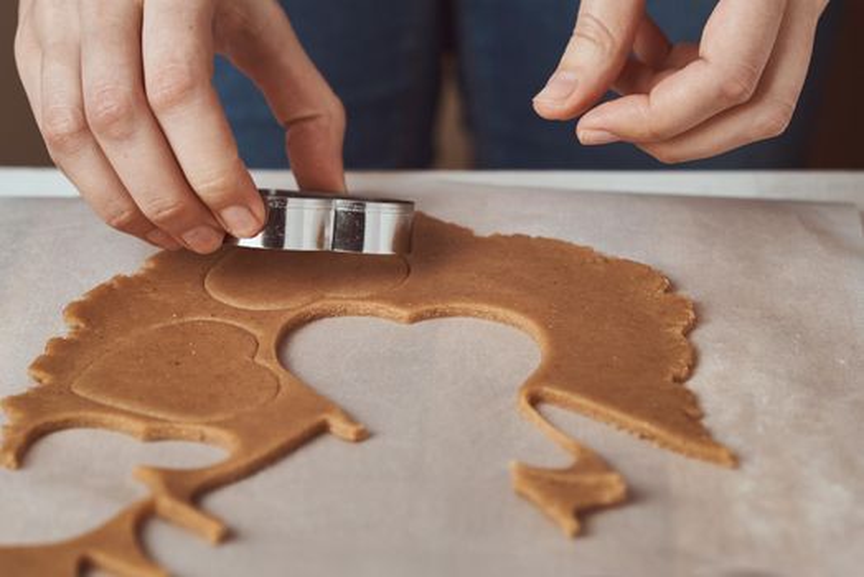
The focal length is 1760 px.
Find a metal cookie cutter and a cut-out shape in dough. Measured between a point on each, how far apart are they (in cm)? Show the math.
Metal cookie cutter: at (333, 223), depth ≈ 52.2 cm
Cut-out shape in dough: at (182, 373), depth ≈ 48.9 cm
Gap in the image plane ≈ 5.9 cm
Depth gap = 52.2 - 48.9 = 3.3 cm
Straight-line distance = √(gap in the image plane² + depth gap²) = √(5.9² + 3.3²) = 6.8 cm
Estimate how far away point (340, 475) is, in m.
0.457
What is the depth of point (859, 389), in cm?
49.4
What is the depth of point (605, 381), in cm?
48.7
